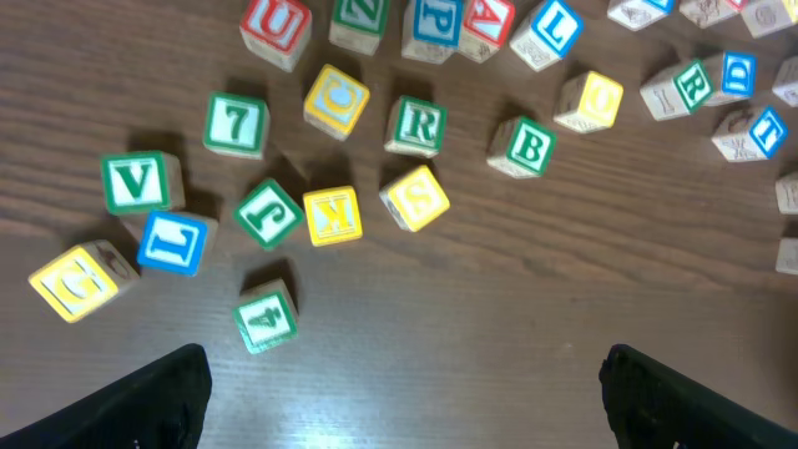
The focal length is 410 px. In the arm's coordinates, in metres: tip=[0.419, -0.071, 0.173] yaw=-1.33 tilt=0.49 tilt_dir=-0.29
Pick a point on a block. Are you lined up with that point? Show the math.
Block: at (90, 275)
Spot straight below the gripper: (330, 265)
Gap right in the image ≈ -0.127 m
Gap up in the image ≈ 0.002 m
Image right, in the arm's axes = (cos(yaw), sin(yaw)) = (cos(-1.33), sin(-1.33)) = (0.238, -0.971)
Image up, in the arm's axes = (-sin(yaw), cos(yaw)) = (0.971, 0.238)
Move = gap right · image right + gap up · image up = -0.127 · (0.238, -0.971) + 0.002 · (0.971, 0.238) = (-0.028, 0.124) m
Goal = tip + move = (0.419, -0.071) + (-0.028, 0.124) = (0.391, 0.053) m
Length of the move = √((-0.028)² + 0.124²) = 0.127 m
Lined up (within 0.02 m)? 0.127 ≥ 0.02, so no
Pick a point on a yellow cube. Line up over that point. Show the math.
Yellow cube: at (331, 205)
Spot straight below the gripper: (330, 265)
Gap right in the image ≈ -0.002 m
Gap up in the image ≈ 0.041 m
Image right, in the arm's axes = (cos(yaw), sin(yaw)) = (cos(-1.33), sin(-1.33)) = (0.238, -0.971)
Image up, in the arm's axes = (-sin(yaw), cos(yaw)) = (0.971, 0.238)
Move = gap right · image right + gap up · image up = -0.002 · (0.238, -0.971) + 0.041 · (0.971, 0.238) = (0.039, 0.012) m
Goal = tip + move = (0.419, -0.071) + (0.039, 0.012) = (0.458, -0.059) m
Length of the move = √(0.039² + 0.012²) = 0.041 m
Lined up before moving (within 0.02 m)? 0.041 ≥ 0.02, so no
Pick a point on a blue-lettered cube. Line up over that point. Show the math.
Blue-lettered cube: at (178, 236)
Spot straight below the gripper: (330, 265)
Gap right in the image ≈ -0.084 m
Gap up in the image ≈ 0.023 m
Image right, in the arm's axes = (cos(yaw), sin(yaw)) = (cos(-1.33), sin(-1.33)) = (0.238, -0.971)
Image up, in the arm's axes = (-sin(yaw), cos(yaw)) = (0.971, 0.238)
Move = gap right · image right + gap up · image up = -0.084 · (0.238, -0.971) + 0.023 · (0.971, 0.238) = (0.002, 0.087) m
Goal = tip + move = (0.419, -0.071) + (0.002, 0.087) = (0.421, 0.016) m
Length of the move = √(0.002² + 0.087²) = 0.087 m
Lined up before moving (within 0.02 m)? 0.087 ≥ 0.02, so no
